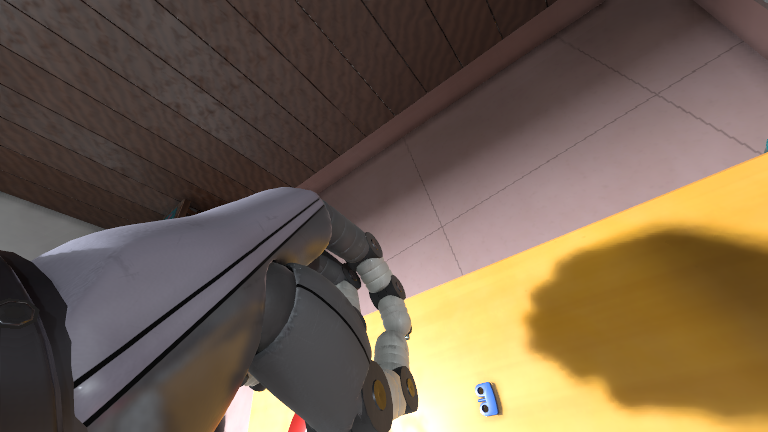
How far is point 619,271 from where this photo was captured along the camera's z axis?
18.5 cm

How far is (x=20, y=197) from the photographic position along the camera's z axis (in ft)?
4.33

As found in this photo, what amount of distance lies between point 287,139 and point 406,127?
0.48m

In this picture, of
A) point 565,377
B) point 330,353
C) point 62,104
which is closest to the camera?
point 330,353

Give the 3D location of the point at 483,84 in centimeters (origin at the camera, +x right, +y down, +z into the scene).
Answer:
(36.3, -48.0, 113.0)

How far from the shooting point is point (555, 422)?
0.17 m

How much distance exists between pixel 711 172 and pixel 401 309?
0.79 meters

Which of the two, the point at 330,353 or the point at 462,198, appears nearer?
the point at 330,353

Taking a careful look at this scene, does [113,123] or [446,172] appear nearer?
[446,172]

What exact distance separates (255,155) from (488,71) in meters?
0.96

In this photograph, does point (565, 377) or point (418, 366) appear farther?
point (418, 366)

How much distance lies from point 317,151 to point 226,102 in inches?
14.47

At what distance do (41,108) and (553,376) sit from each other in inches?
62.32

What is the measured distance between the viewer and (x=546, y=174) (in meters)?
0.81

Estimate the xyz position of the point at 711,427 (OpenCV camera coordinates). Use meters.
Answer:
(0.146, 0.094, 0.138)

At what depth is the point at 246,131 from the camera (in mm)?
1186

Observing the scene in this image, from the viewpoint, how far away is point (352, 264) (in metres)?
0.16

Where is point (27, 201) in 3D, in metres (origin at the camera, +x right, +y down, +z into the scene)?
(-1.545, -0.063, 1.340)

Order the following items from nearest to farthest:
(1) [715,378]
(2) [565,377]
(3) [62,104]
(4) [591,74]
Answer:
1. (1) [715,378]
2. (2) [565,377]
3. (4) [591,74]
4. (3) [62,104]

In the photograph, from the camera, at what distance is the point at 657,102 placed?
72.7 centimetres

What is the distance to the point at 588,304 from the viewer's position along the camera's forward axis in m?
0.19

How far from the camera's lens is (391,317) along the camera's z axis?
5.88 inches
